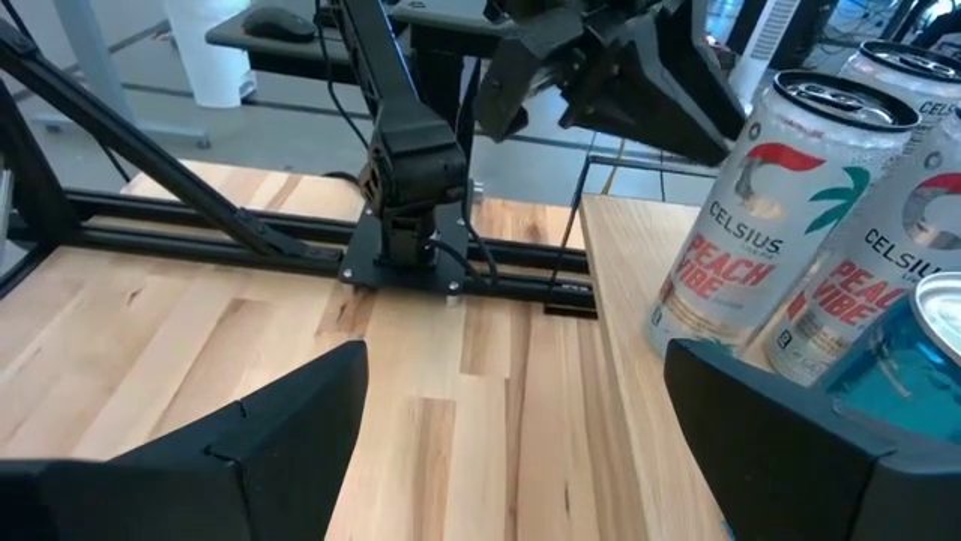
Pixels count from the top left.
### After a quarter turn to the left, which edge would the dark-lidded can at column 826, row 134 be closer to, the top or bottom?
Top

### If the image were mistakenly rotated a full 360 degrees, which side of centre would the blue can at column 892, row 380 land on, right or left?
Right

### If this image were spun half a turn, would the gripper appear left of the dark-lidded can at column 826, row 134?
No

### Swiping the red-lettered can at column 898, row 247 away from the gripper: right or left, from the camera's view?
Right

